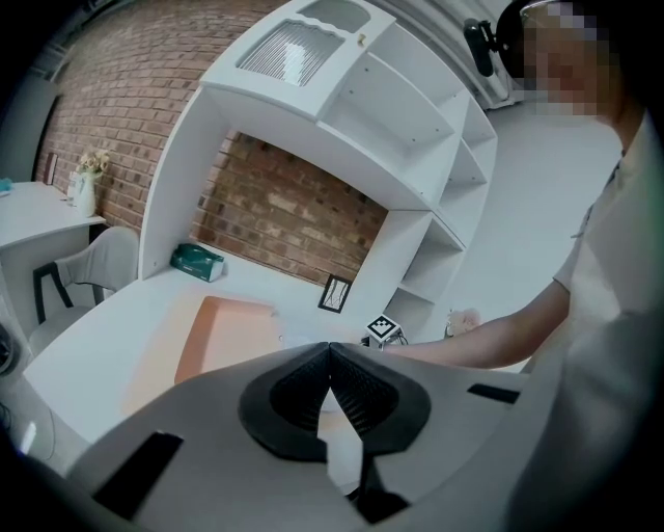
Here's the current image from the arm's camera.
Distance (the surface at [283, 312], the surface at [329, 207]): 456 millimeters
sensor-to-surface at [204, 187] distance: 482 millimeters
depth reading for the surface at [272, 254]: 641 millimeters
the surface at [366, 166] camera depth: 368 millimeters
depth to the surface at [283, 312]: 505 millimeters
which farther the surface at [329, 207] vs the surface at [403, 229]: the surface at [329, 207]
